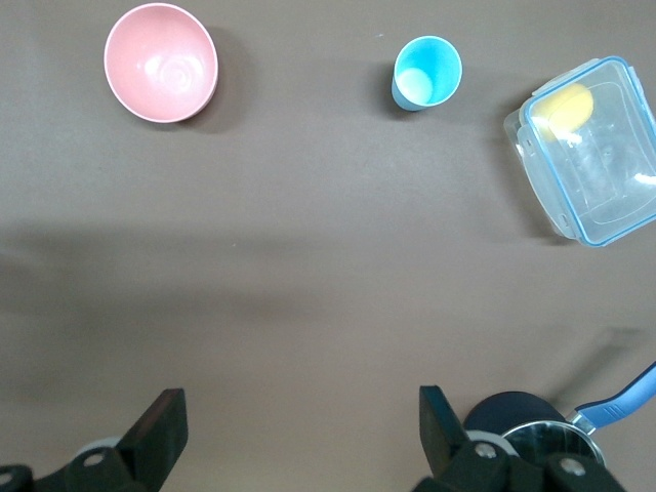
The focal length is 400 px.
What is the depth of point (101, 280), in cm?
55.6
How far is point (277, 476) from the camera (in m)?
0.603
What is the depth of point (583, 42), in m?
0.520
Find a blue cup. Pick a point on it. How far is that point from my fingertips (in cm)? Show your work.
Where the fingertips would meet: at (304, 392), depth ≈ 16.4 cm
Blue cup: at (426, 77), depth ≈ 51.6 cm
Forward = object depth − fingertip depth = 51.6 − 16.4 = 35.2 cm
Right of the fingertips ≈ 13.7 cm
Down from the fingertips ≈ -28.3 cm
Straight-line distance = √(forward² + right² + down²) = √(35.2² + 13.7² + (-28.3)²) = 47.2 cm
